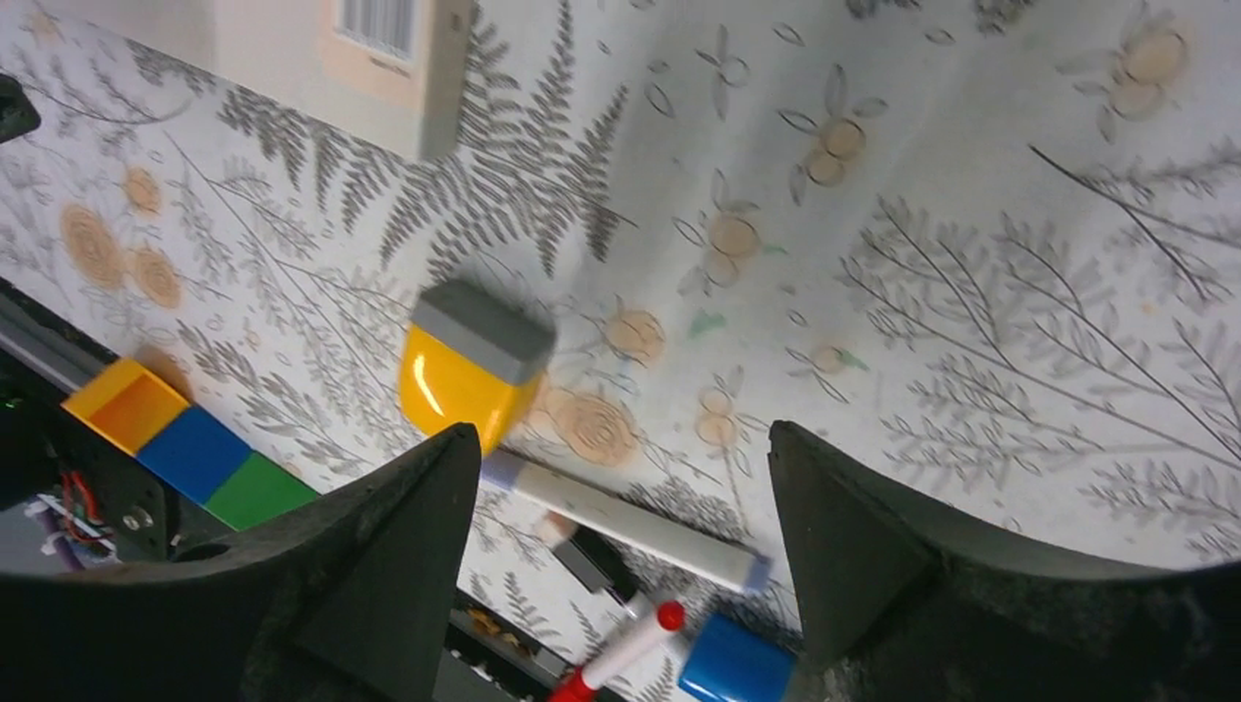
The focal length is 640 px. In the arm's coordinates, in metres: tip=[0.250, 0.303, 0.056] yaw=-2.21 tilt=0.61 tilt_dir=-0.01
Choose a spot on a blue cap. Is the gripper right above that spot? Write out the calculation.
Blue cap: pixel (738, 672)
Where the gripper would land: (689, 359)
Gap right in the image ≈ 0.026 m
Gap up in the image ≈ -0.098 m
Image right, in the arm's axes = (cos(yaw), sin(yaw)) = (cos(-2.21), sin(-2.21)) = (-0.597, -0.803)
Image up, in the arm's axes = (-sin(yaw), cos(yaw)) = (0.803, -0.597)
Move = gap right · image right + gap up · image up = 0.026 · (-0.597, -0.803) + (-0.098) · (0.803, -0.597) = (-0.094, 0.038) m
Target = tip + move = (0.250, 0.303) + (-0.094, 0.038) = (0.156, 0.341) m
Length of the move = √((-0.094)² + 0.038²) = 0.101 m
Lined up (within 0.02 m)? 0.101 ≥ 0.02, so no
